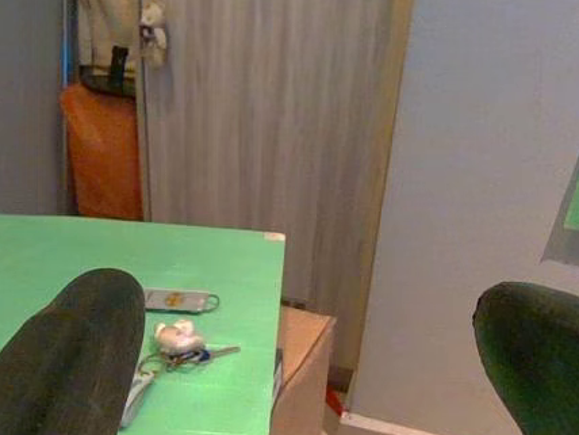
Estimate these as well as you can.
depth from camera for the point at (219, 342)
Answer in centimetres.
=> Around 51.6 centimetres
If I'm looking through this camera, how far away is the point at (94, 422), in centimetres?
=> Around 7.4 centimetres
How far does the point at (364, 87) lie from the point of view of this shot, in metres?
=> Around 1.025 metres
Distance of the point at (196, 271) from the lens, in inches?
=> Around 26.0 inches
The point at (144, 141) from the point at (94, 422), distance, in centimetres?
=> Around 113.1 centimetres
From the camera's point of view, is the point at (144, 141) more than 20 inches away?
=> Yes
